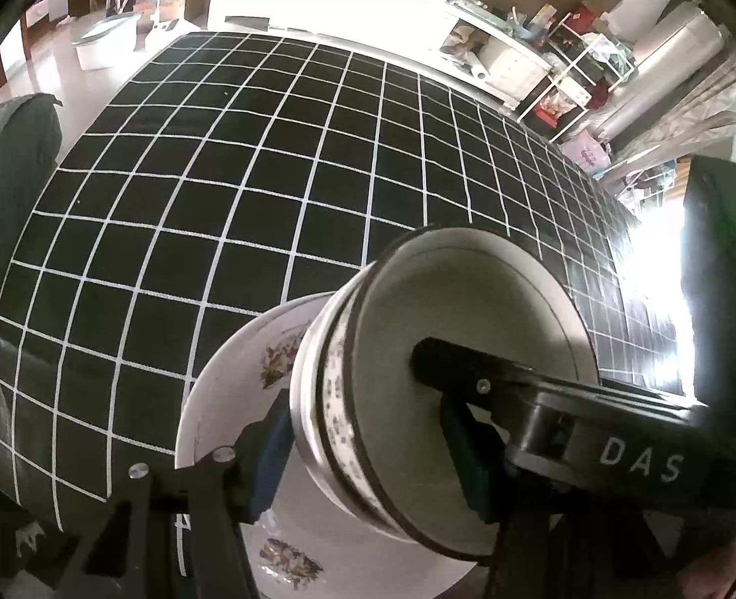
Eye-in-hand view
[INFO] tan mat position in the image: no tan mat visible
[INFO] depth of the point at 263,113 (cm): 20.1
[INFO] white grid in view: yes
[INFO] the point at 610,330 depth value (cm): 28.1
